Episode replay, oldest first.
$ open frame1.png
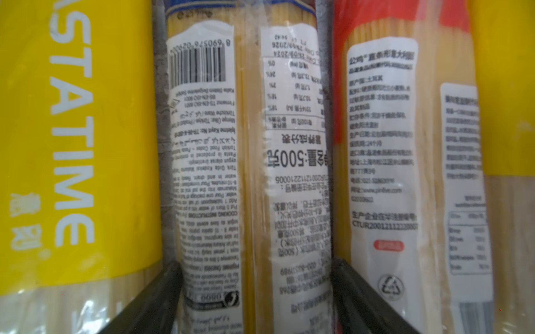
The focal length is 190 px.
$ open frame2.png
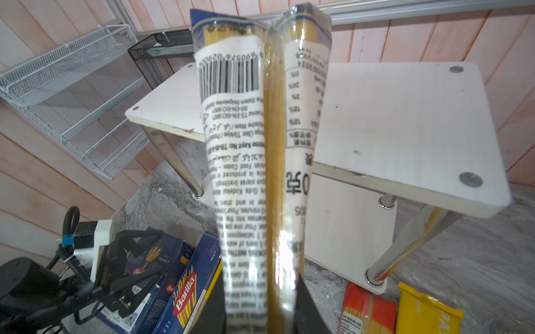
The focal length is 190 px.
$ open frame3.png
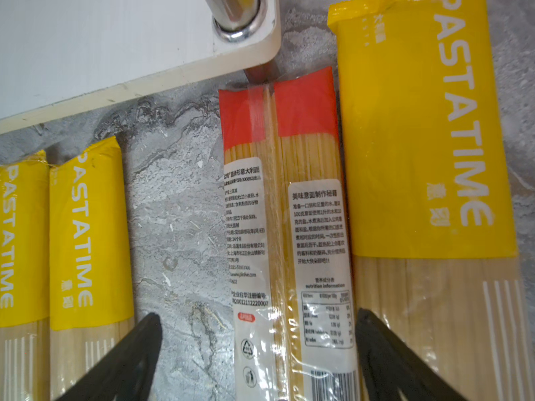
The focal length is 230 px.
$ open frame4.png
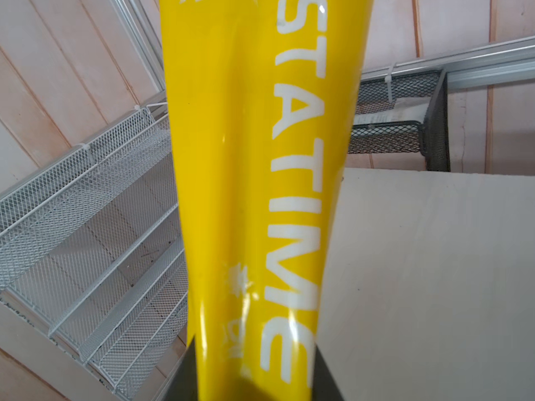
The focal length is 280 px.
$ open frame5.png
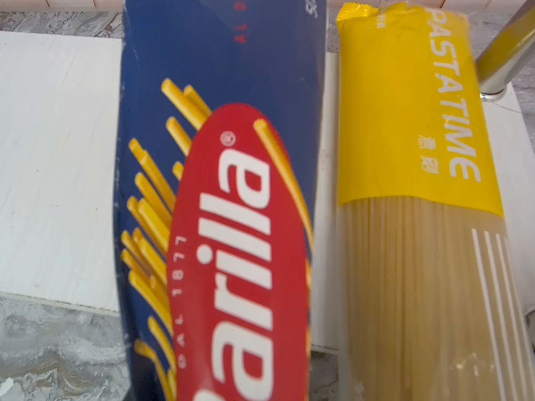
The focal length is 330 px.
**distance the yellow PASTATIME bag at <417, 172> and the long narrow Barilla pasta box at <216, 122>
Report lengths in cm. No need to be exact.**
14cm

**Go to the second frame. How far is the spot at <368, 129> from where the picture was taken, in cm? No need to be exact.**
19cm

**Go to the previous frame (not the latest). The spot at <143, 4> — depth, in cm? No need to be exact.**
47cm

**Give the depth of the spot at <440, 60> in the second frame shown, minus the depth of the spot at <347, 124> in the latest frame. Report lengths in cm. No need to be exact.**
16cm

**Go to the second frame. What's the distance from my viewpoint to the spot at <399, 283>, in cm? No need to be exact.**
38cm

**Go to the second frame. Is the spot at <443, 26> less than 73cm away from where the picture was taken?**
Yes

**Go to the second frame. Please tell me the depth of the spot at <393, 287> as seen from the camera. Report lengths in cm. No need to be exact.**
38cm

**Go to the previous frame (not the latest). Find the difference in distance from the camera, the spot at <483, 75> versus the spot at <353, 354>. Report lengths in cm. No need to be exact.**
13cm

